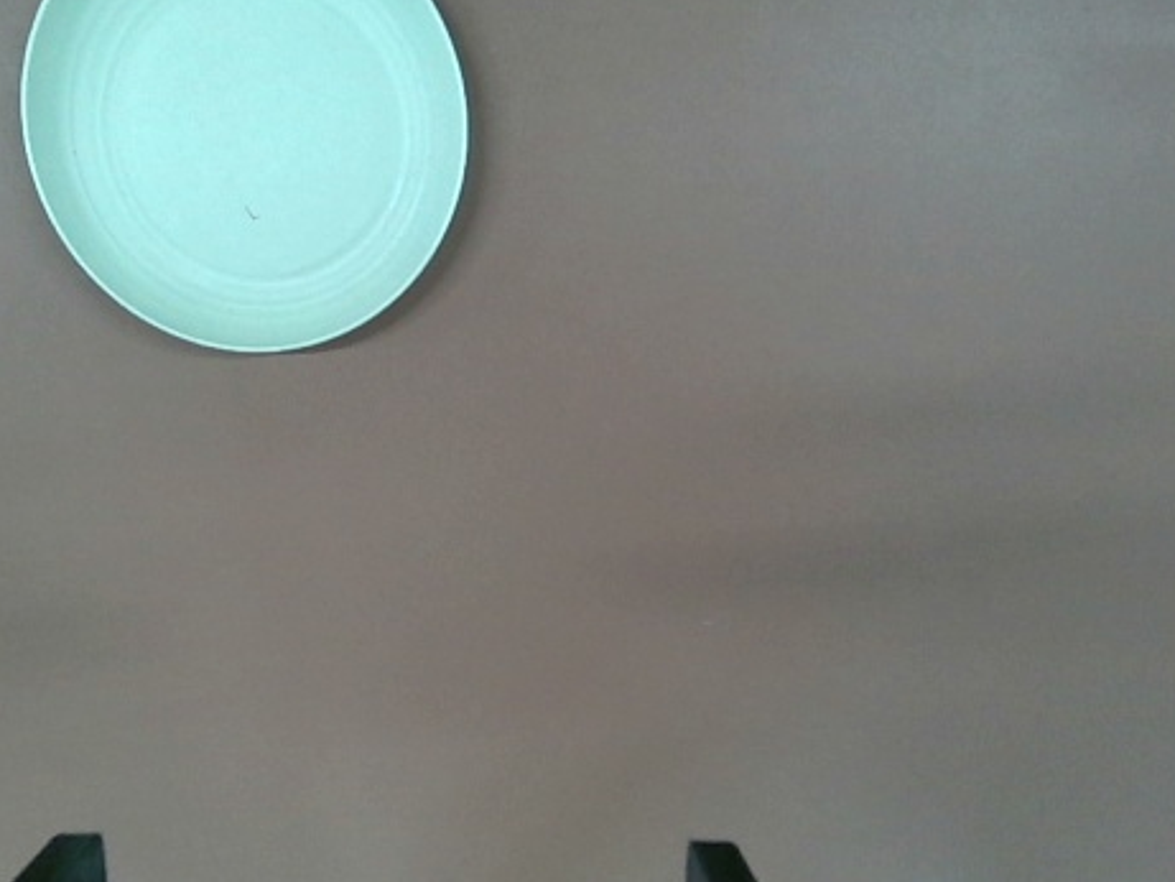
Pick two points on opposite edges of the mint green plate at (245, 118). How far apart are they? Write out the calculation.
Real span ≈ 22.5 cm
Edges: (24, 119), (465, 119)
Span in the image = 465 - 24 = 441 px
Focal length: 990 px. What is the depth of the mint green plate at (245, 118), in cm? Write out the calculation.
Depth = focal length · real span / span in the image = 990 · 22.5 / 441 = 50.5 cm
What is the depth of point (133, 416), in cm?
56.8
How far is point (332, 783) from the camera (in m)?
0.64
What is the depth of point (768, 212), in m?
0.54
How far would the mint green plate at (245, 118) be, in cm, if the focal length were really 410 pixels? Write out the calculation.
Depth = focal length · real span / span in the image = 410 · 22.5 / 441 = 20.9 cm
